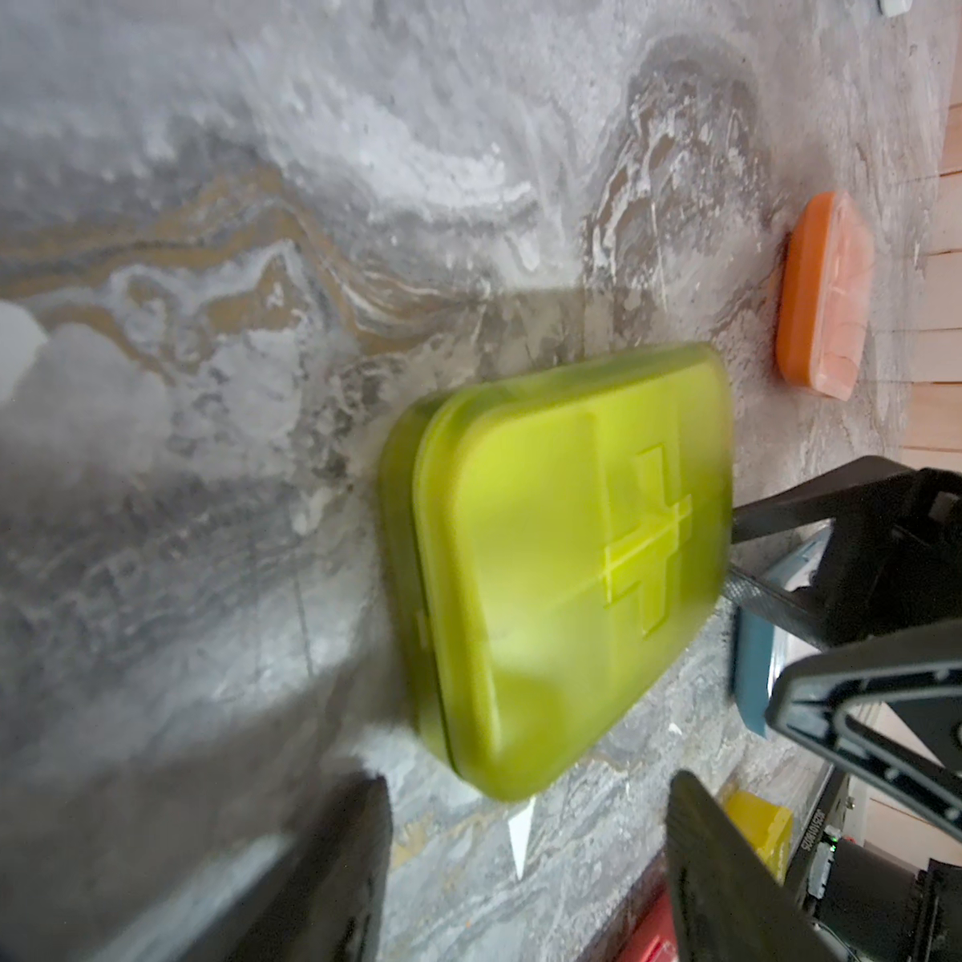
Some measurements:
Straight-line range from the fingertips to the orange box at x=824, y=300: 19.5cm.
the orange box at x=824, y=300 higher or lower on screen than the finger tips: Higher.
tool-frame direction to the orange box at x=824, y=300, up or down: Up.
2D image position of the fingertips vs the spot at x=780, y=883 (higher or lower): Higher.
